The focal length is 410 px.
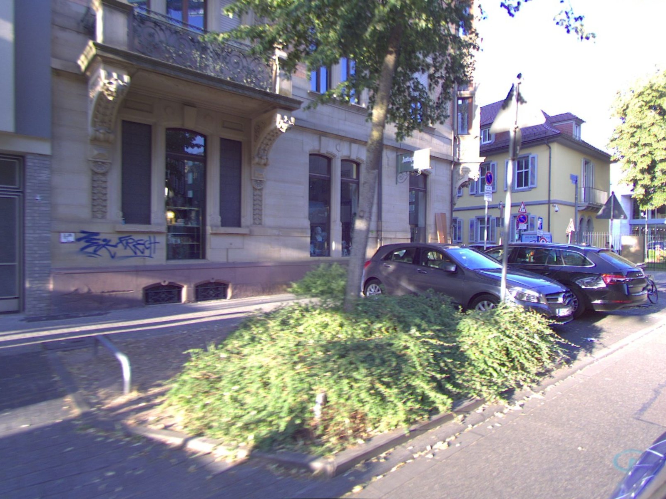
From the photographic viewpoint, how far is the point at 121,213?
8369 millimetres

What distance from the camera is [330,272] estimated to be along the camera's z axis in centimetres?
1133

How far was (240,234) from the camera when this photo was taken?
10.1m

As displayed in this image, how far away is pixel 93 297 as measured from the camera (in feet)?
26.2

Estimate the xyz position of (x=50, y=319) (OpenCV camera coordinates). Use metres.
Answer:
(-4.99, 1.18, 7.23)

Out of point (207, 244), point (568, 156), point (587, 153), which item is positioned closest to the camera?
point (207, 244)

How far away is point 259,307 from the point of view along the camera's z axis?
8757 mm

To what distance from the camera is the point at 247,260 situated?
33.8 ft

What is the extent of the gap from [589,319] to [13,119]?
36.2 feet

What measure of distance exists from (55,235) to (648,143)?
94.2 ft

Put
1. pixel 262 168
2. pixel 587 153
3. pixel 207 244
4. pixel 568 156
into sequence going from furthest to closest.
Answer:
pixel 587 153, pixel 568 156, pixel 262 168, pixel 207 244

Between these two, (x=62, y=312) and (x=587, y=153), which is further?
(x=587, y=153)

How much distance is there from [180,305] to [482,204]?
85.8 feet

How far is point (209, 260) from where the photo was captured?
9.63 metres

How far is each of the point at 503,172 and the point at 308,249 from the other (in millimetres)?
22061

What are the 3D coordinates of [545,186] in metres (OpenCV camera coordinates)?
(13.43, -3.81, 26.25)

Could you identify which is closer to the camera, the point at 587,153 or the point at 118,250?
the point at 118,250

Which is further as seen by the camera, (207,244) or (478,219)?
(478,219)

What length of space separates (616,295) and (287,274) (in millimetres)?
6959

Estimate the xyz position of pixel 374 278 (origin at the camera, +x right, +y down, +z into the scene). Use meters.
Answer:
(0.91, 0.61, 9.09)

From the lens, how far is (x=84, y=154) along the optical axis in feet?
25.9

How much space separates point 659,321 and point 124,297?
34.5 ft

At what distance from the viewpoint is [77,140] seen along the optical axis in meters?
7.80
